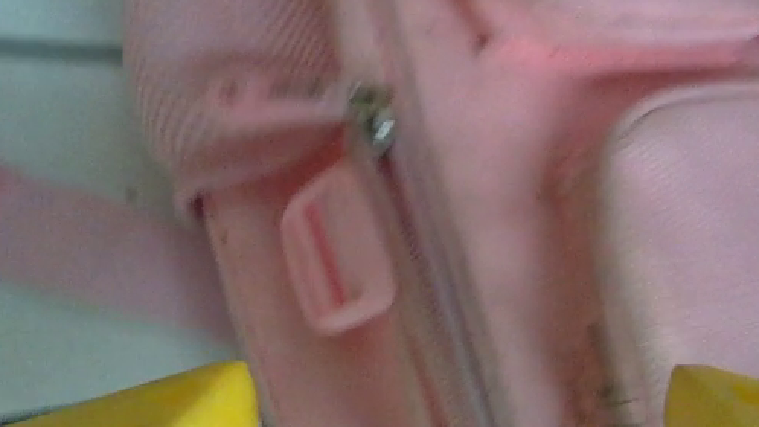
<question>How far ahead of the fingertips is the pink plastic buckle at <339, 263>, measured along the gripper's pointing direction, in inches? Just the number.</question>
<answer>1.8</answer>
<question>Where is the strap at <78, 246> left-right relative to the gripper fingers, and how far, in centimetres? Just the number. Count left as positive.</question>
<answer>10.1</answer>
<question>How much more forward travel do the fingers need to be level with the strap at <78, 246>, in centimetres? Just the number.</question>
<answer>6.5</answer>
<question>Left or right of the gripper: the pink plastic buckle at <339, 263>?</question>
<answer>left</answer>
